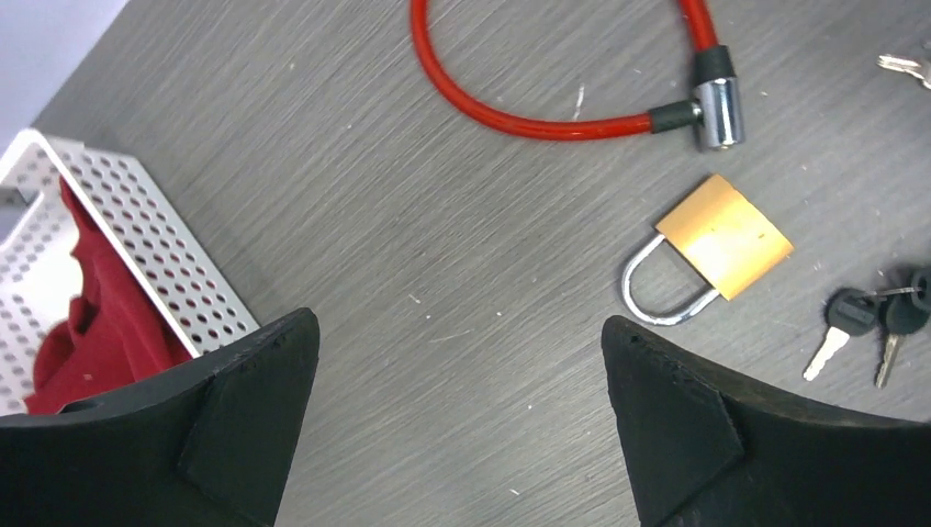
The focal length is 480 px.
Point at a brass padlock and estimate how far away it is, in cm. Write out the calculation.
Position in the image: (722, 235)
Edges: (660, 219), (729, 299)
Span in pixels = √((729 − 660)² + (299 − 219)²) = 106 px
Actual span ≈ 6.6 cm
Depth = focal length × actual span ÷ span in pixels = 480 × 6.6 ÷ 106 = 29.9 cm
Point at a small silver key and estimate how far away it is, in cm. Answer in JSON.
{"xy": [894, 63], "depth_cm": 27.7}
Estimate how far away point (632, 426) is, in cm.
12.1
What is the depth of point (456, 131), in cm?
35.1
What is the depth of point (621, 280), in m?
0.319
